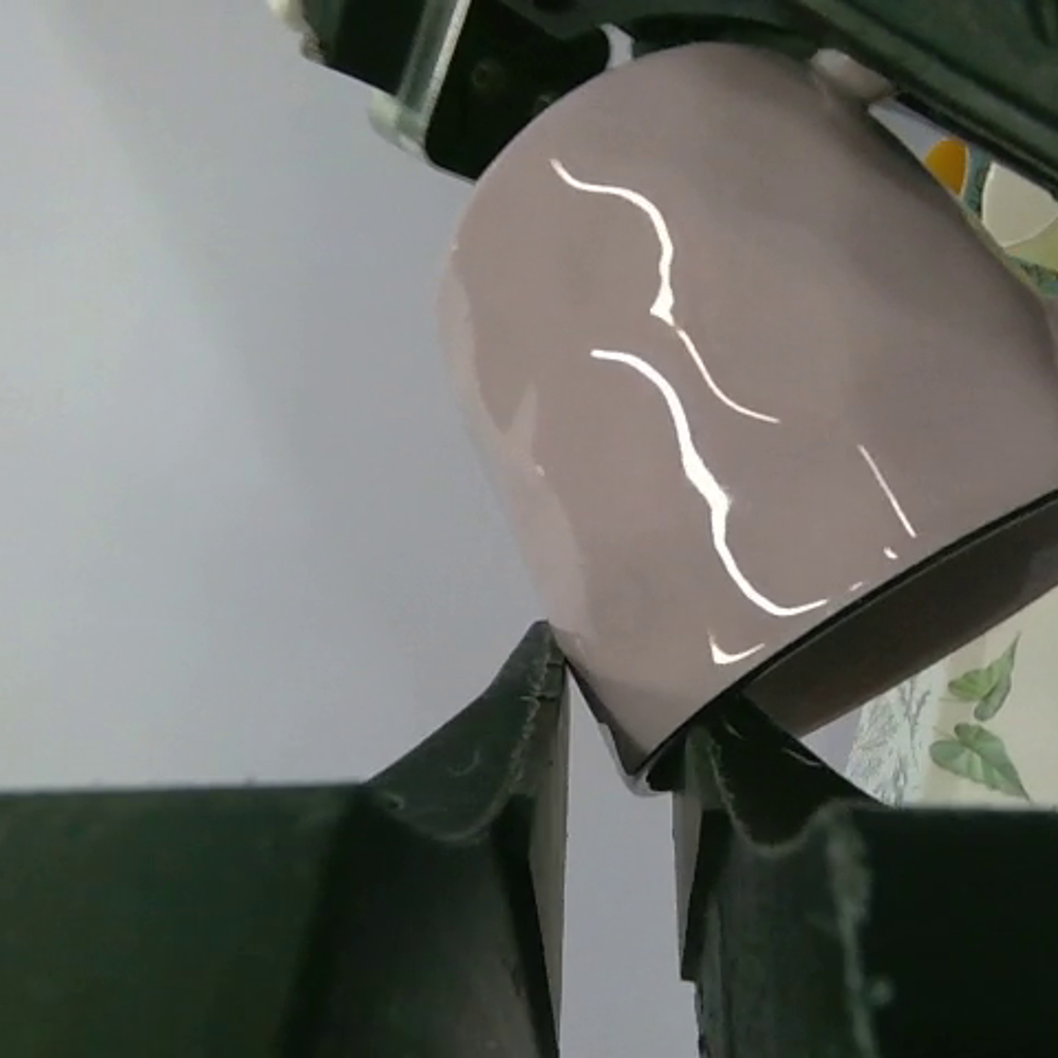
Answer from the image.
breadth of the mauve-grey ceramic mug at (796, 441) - 7 centimeters
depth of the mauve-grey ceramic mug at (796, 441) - 10 centimeters
